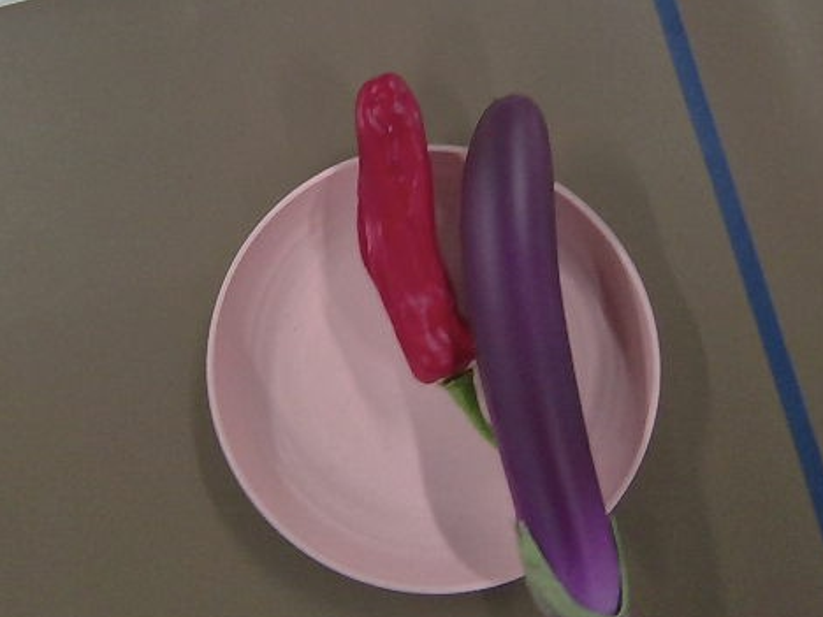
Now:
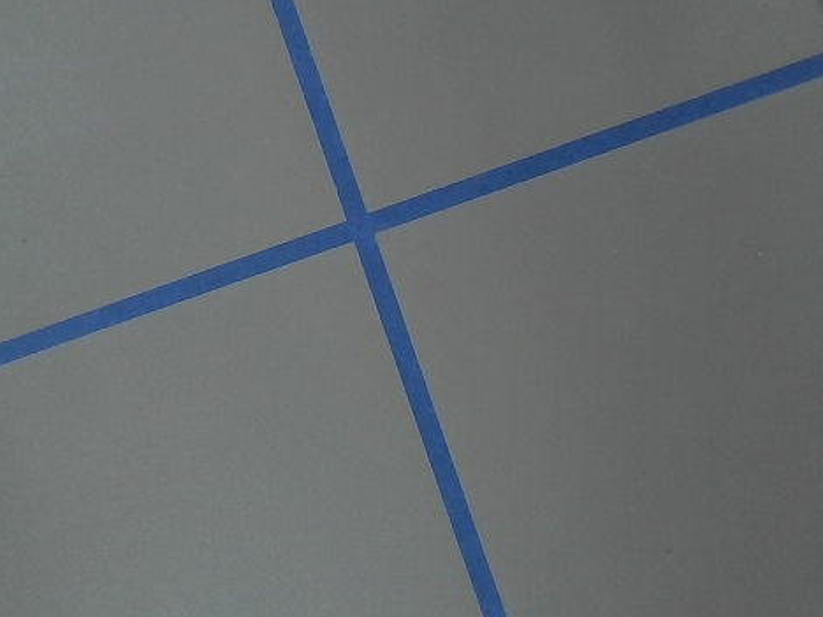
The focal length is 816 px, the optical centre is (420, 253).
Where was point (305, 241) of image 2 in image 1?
out of view
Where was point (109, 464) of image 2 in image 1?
out of view
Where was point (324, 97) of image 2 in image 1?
out of view
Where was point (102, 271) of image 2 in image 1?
out of view
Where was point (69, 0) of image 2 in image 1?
out of view
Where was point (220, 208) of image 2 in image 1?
out of view
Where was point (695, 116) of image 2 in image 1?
out of view
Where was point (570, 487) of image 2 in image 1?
out of view
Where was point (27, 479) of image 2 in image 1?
out of view
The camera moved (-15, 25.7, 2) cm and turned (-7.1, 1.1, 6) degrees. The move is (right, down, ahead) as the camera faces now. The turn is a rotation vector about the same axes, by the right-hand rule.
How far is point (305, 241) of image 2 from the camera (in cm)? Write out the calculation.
Match in image 1: out of view, so can't triangulate
Depth by eye ≈ 37.9 cm
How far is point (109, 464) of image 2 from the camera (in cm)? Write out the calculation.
Match in image 1: out of view, so can't triangulate
Depth by eye ≈ 38.2 cm
